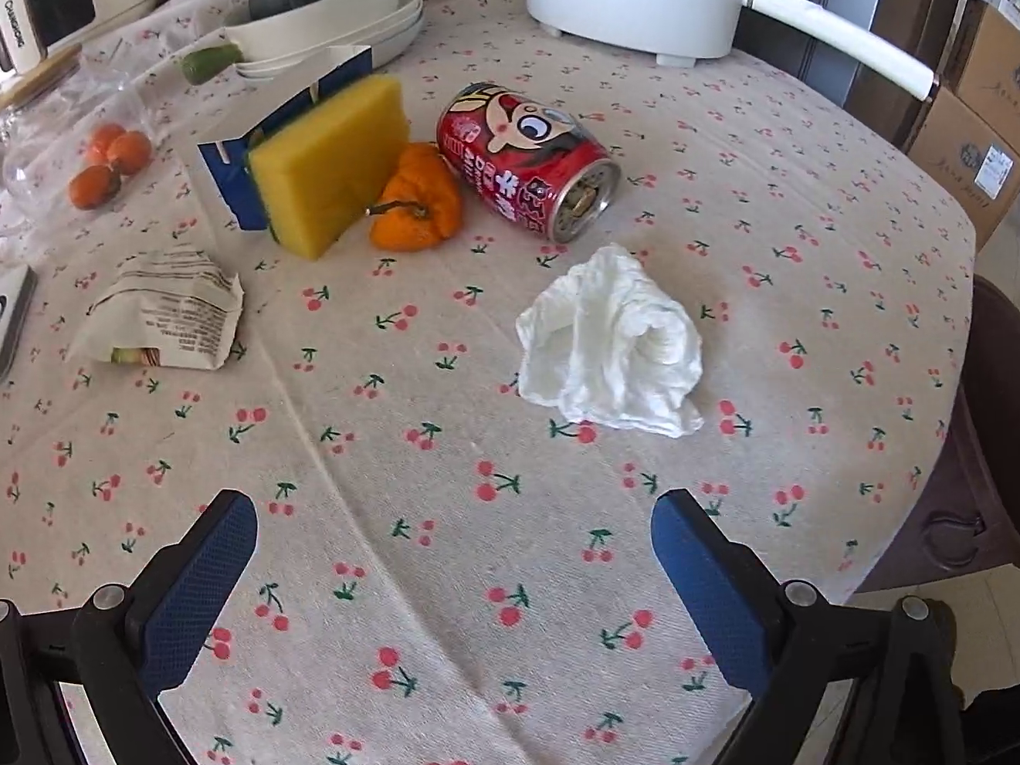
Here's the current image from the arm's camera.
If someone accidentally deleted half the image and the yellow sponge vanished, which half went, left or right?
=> left
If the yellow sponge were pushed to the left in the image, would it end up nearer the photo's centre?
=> no
